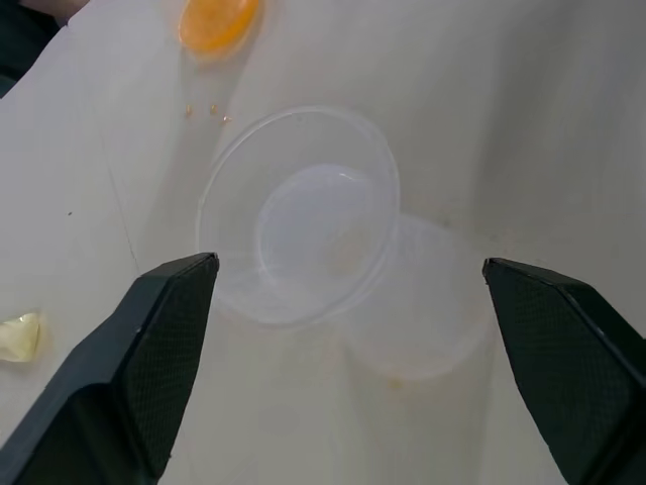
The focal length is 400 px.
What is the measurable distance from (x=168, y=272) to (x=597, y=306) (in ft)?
0.256

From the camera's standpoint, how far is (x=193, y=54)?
41.7 cm

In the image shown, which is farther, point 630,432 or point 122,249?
point 122,249

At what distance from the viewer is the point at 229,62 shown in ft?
1.252

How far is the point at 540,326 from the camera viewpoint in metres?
0.077

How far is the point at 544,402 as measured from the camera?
75 mm

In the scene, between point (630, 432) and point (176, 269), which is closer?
point (630, 432)

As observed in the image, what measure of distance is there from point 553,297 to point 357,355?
6.12 inches

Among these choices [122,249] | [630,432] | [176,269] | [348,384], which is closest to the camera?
[630,432]

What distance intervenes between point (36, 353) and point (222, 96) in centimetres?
29.8

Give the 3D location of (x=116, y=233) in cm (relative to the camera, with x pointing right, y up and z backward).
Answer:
(-19.7, 1.0, -38.1)

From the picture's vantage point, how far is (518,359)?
0.086m

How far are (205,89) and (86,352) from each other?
375 mm

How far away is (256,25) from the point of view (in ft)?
1.235

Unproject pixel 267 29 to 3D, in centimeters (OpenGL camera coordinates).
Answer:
(-5.0, 19.9, -36.8)

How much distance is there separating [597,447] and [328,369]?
0.557 ft

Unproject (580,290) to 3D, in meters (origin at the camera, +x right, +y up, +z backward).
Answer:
(0.047, -0.009, -0.072)

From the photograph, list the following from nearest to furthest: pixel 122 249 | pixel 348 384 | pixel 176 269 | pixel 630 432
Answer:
1. pixel 630 432
2. pixel 176 269
3. pixel 348 384
4. pixel 122 249

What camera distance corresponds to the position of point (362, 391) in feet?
0.693

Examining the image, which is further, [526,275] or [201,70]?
[201,70]

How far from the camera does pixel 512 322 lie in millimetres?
90

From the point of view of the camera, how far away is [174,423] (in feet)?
0.237
